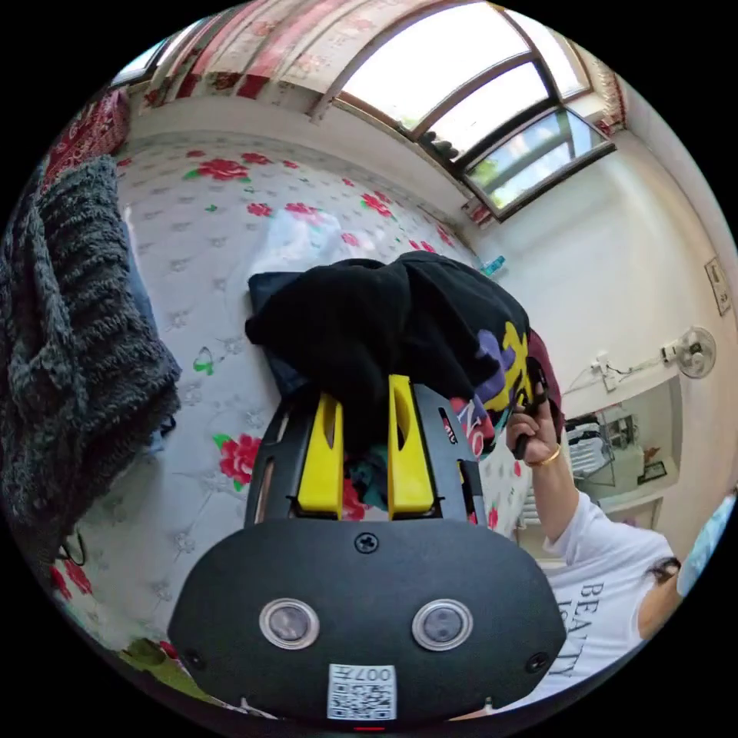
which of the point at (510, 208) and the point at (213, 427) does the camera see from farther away My answer is the point at (510, 208).
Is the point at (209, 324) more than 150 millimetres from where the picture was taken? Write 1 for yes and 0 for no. 1
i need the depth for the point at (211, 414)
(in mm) Roughly 245 millimetres from the viewpoint.
